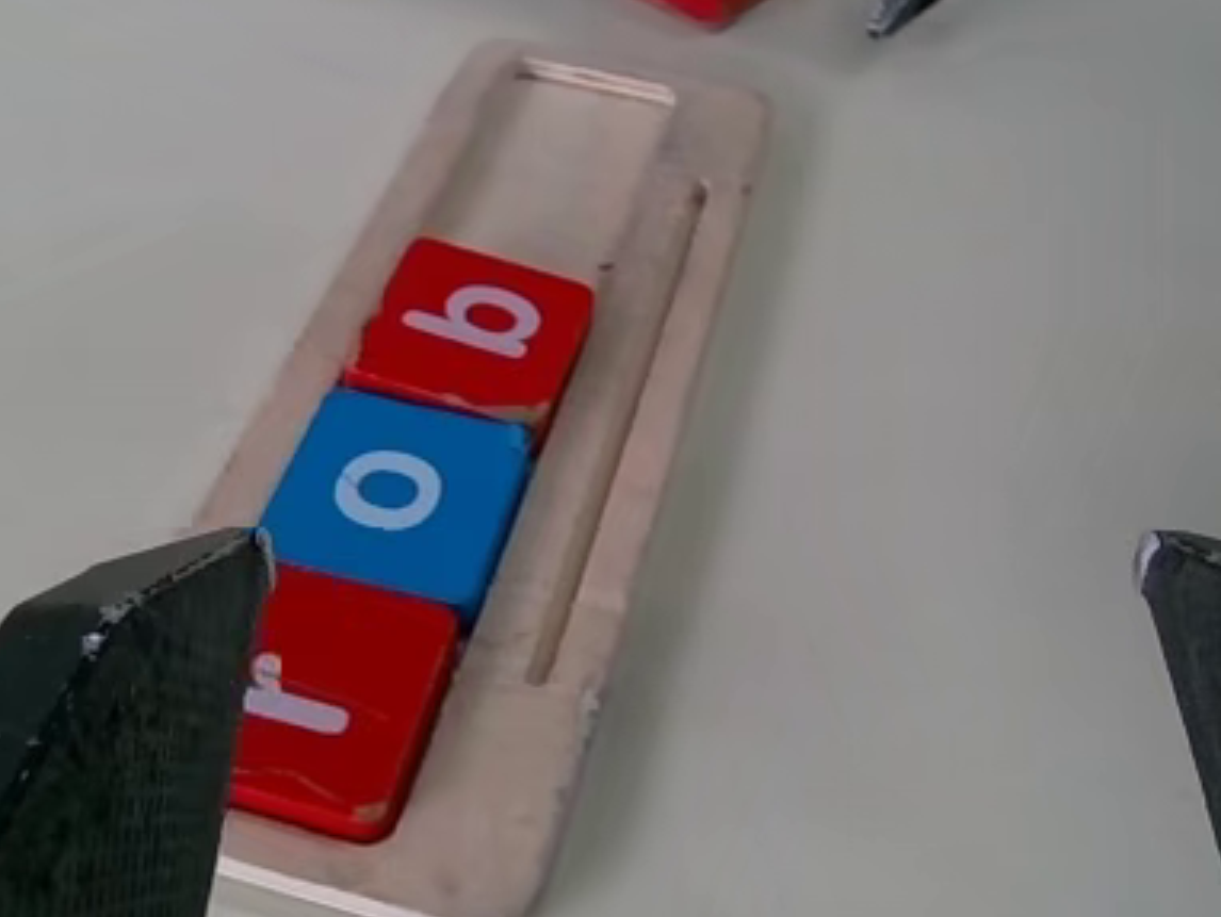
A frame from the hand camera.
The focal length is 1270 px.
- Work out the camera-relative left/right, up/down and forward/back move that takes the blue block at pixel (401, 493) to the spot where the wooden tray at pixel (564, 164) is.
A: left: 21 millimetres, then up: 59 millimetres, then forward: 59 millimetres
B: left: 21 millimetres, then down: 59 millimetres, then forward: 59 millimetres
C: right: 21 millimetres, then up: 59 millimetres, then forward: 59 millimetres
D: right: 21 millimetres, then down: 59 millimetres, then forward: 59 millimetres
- C
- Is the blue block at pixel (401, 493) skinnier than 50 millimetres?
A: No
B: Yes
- B
